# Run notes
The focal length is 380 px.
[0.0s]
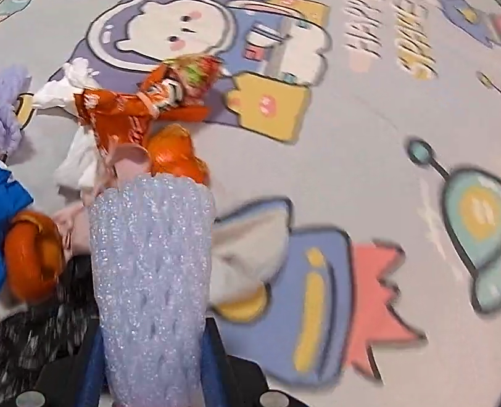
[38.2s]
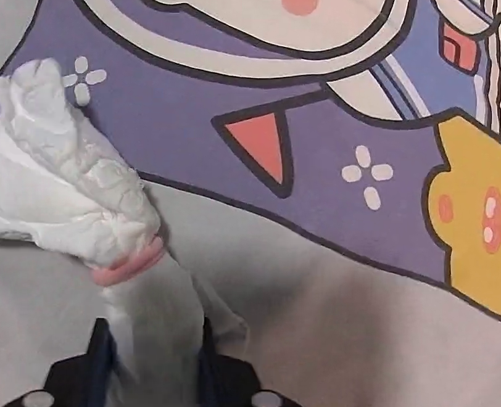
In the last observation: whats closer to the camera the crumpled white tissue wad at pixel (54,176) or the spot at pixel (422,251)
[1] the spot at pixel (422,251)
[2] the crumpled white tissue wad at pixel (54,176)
2

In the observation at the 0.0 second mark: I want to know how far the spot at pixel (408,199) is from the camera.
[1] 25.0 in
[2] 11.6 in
2

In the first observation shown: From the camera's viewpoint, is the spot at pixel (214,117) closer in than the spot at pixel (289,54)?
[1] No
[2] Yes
2

